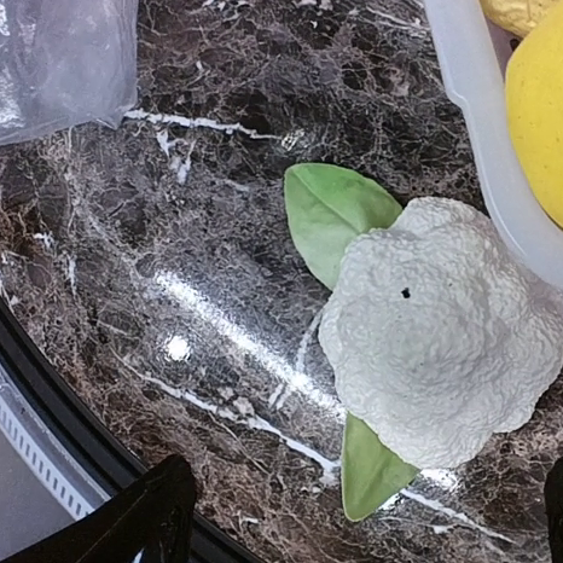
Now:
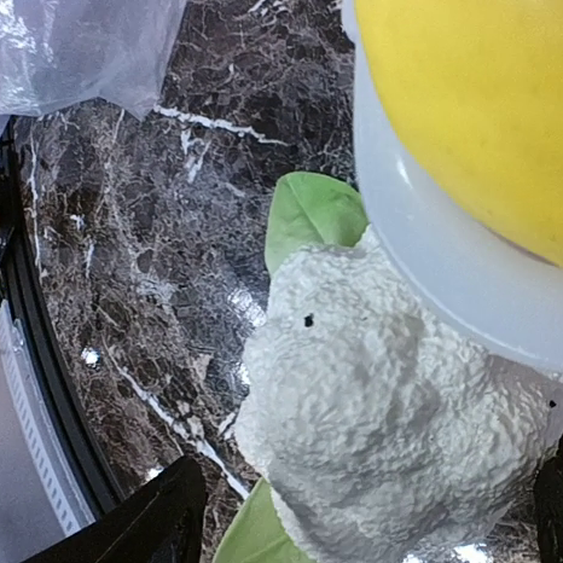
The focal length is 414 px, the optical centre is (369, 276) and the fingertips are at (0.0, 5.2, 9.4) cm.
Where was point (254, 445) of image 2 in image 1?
[364, 397]
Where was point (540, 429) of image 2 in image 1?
[562, 334]
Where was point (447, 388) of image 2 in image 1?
[509, 319]
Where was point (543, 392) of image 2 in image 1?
[556, 311]
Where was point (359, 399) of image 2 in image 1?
[465, 338]
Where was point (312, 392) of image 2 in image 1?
[434, 341]
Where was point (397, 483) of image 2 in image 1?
[490, 389]
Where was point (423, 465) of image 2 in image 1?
[503, 372]
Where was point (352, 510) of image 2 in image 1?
[461, 417]
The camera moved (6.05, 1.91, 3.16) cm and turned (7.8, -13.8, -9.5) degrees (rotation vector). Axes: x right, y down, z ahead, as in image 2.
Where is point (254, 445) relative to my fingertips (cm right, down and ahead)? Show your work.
Same point in image 1: (364, 397)
Lens distortion: significant, but it mostly cancels in the depth
Corrected for the turn = (364, 397) rotated by (-7.8, 13.8, 9.5) degrees = (441, 470)
Shift in x = 441 - 254 = 187 px
Pixels from centre = 441 - 369 = 72 px
Depth = (focal length × move right - pixels from centre × move ahead) / shift = (414 × 6.05 - 72 × 3.16) / 187 = (2504.7 - 227.52) / 187 = 2277.18 / 187 = 12.2 cm
Right of the camera ≈ -3.7 cm
Down from the camera ≈ 5.4 cm
From the fingertips = (right, down, depth) - fingertips = (-3.7, 5.4, 12.2) - (0.0, 5.2, 9.4) = (-3.7, 0.2, 2.8) cm
If I closed now, would that point be between the fingertips? no
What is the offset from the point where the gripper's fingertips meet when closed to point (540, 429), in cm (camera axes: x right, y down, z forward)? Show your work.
Same point in image 1: (562, 334)
Lens distortion: significant, but it mostly cancels in the depth
Corrected for the turn = (562, 334) rotated by (-7.8, 13.8, 9.5) degrees = (691, 455)
Shift in x = 691 - 540 = 151 px
Pixels from centre = 691 - 369 = 322 px
Depth = (focal length × move right - pixels from centre × move ahead) / shift = (414 × 6.05 - 322 × 3.16) / 151 = (2504.7 - 1017.52) / 151 = 1487.18 / 151 = 9.8 cm
Right of the camera ≈ 4.5 cm
Down from the camera ≈ 4.1 cm
From the fingertips = (right, down, depth) - fingertips = (4.5, 4.1, 9.8) - (0.0, 5.2, 9.4) = (4.5, -1.1, 0.4) cm
If I closed now, would that point be between the fingertips? maybe
